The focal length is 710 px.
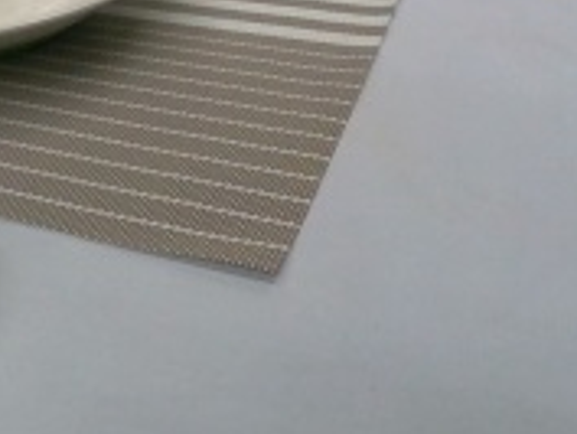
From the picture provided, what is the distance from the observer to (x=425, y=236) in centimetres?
22.6

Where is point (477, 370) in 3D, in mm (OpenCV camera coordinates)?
(48, 39, 188)

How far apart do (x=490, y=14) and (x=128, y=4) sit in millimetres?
183

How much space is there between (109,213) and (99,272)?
0.084 ft

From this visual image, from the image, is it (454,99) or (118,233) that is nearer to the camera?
(118,233)

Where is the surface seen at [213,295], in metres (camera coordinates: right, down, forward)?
(-0.022, 0.022, 0.206)

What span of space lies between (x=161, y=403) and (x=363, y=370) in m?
0.052

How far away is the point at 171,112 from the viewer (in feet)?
0.915

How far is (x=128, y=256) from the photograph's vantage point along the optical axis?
0.218 meters

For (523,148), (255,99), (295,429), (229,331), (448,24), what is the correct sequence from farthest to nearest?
1. (448,24)
2. (255,99)
3. (523,148)
4. (229,331)
5. (295,429)

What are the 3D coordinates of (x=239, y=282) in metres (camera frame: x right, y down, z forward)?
(-0.015, 0.019, 0.210)

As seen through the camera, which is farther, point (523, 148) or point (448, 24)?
point (448, 24)

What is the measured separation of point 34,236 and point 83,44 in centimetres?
13.4

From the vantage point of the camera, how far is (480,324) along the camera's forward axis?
199 mm

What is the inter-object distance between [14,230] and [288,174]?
3.69 inches

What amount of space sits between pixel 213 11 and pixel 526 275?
0.213m

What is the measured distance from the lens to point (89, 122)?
0.894ft

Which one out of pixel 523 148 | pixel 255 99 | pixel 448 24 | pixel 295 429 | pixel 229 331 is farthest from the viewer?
pixel 448 24

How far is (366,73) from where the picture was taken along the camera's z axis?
304mm

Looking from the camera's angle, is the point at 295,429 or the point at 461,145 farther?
the point at 461,145

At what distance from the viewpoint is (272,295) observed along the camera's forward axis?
207 mm

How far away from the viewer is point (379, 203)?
0.780 feet

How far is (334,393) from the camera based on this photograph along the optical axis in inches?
7.15
